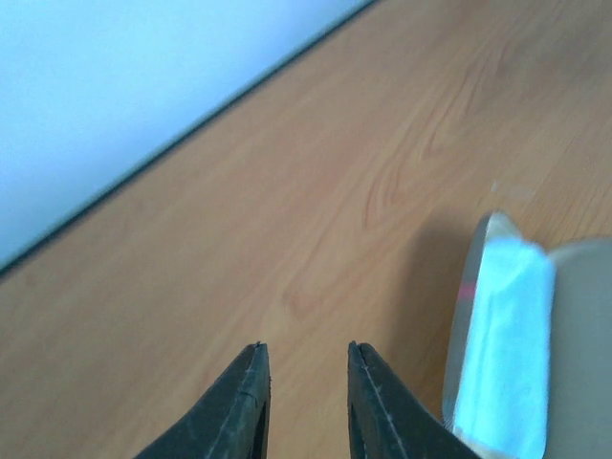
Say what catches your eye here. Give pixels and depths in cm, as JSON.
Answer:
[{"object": "cloth", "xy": [507, 354], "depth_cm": 23.1}]

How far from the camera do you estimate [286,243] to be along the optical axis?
30.4 centimetres

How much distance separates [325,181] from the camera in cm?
33.5

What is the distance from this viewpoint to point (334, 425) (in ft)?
0.758

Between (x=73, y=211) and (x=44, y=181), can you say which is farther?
(x=73, y=211)

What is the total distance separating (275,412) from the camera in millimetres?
238

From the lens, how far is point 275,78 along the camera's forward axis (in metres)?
0.419

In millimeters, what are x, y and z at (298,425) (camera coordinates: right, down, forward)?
(-2, 121, 233)

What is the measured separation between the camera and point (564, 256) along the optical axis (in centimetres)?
25.7

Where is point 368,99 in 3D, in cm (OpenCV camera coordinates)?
(6.9, -13.6, 38.9)

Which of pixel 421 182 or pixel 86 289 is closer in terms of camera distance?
pixel 86 289

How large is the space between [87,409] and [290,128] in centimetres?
28.7

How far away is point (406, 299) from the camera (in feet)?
0.889

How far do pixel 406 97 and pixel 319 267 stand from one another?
0.705ft

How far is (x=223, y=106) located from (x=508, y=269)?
1.076 ft

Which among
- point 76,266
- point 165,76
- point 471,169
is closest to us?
point 76,266

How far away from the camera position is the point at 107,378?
0.257m
